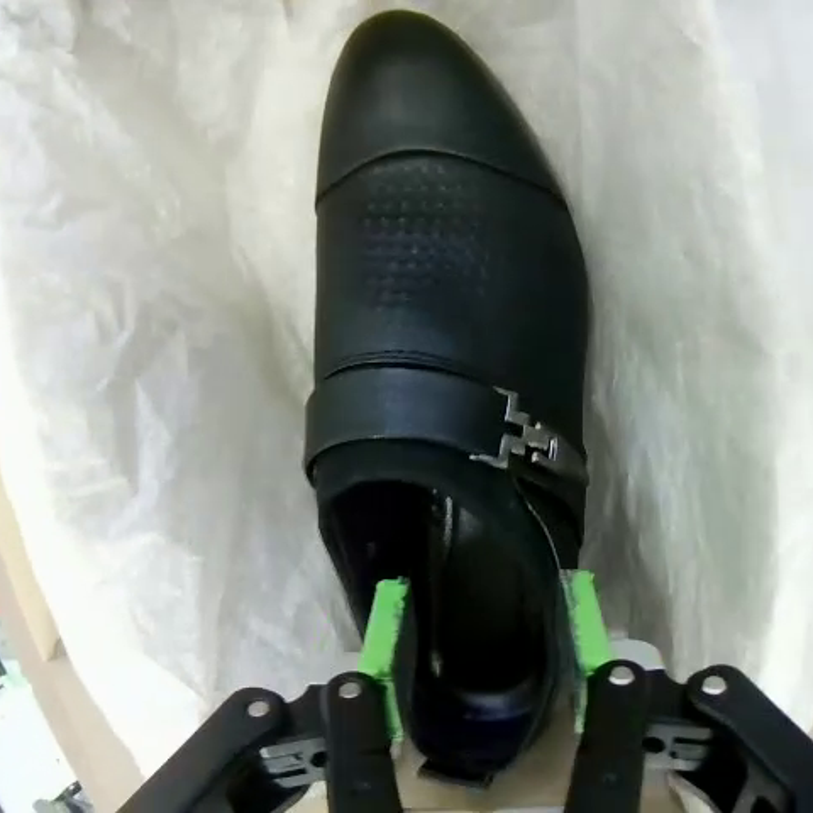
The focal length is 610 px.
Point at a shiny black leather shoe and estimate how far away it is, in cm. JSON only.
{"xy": [447, 456], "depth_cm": 14.5}
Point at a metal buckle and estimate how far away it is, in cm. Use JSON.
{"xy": [537, 444], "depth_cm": 15.8}
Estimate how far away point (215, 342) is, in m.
0.217
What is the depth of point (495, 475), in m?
0.147
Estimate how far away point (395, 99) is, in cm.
17.2
